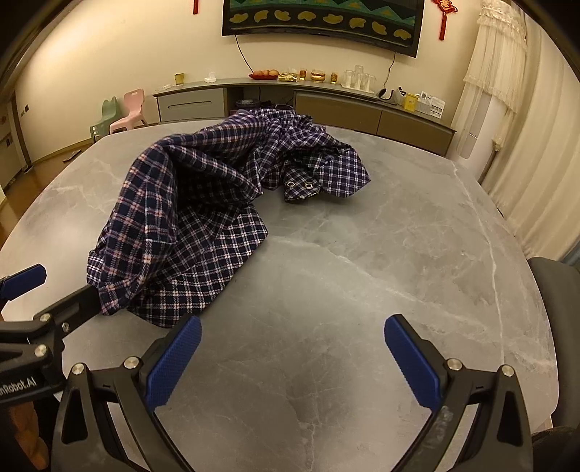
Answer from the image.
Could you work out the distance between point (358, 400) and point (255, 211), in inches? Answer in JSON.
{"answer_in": 8.7}
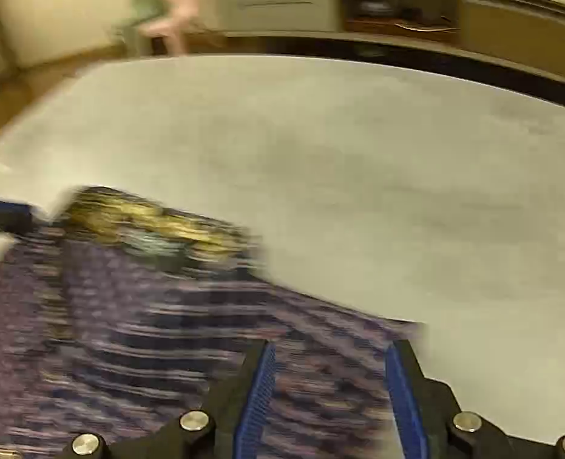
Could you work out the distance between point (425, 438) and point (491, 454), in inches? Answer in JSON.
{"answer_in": 0.6}
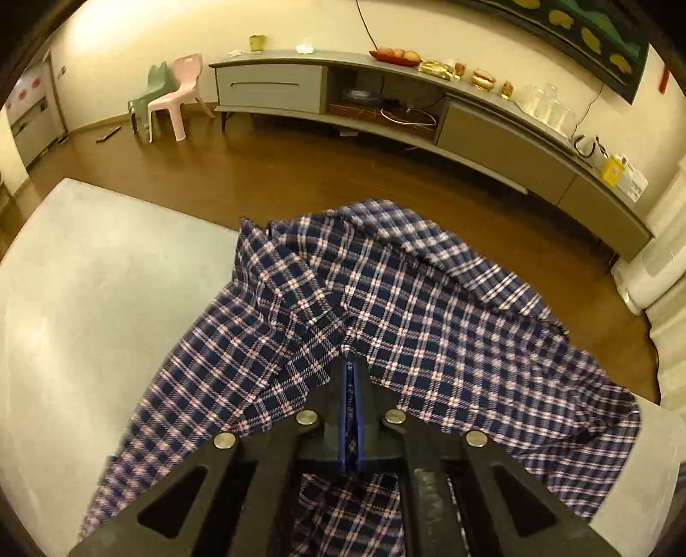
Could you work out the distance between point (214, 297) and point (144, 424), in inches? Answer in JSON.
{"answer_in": 3.3}
